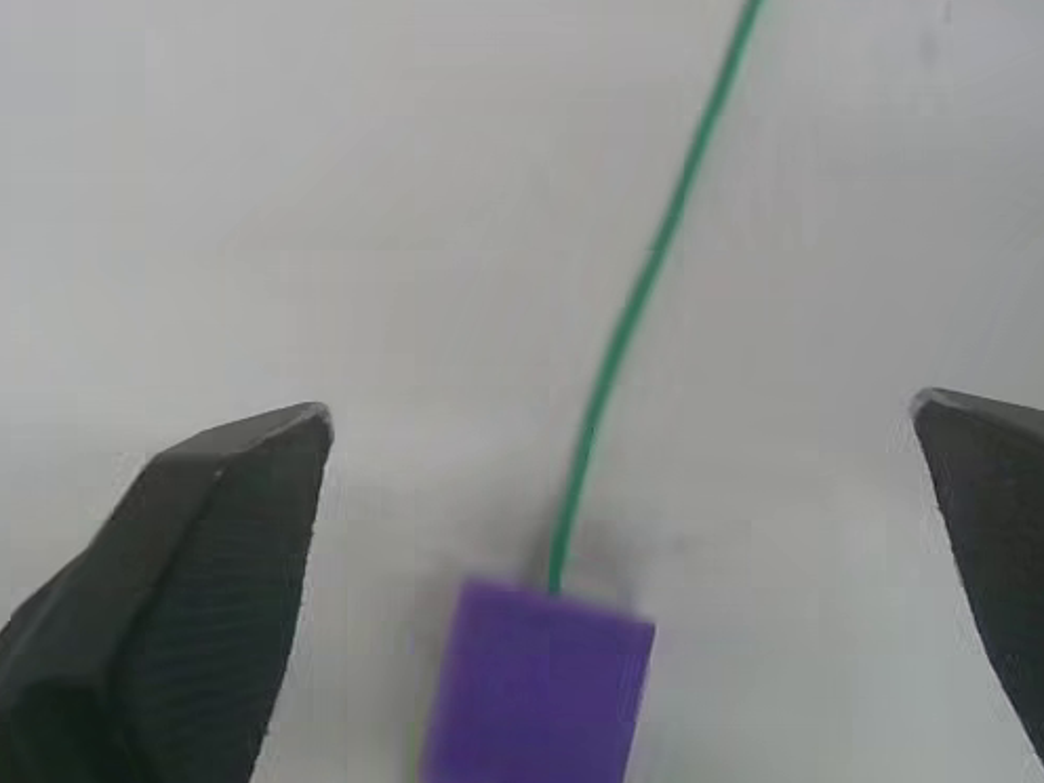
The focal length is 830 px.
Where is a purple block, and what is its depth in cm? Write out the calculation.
Position in the image: (541, 672)
Endpoints: (441, 681), (634, 723)
Apparent size = sqrt((634 - 441)^2 + (723 - 681)^2) = 198 px
Actual size: about 2.7 cm
Distance from the camera = focal length * actual size / apparent size = 830 * 2.7 / 198 = 11.3 cm
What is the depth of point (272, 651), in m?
0.07
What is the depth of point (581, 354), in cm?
14.8
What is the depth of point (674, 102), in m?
0.16
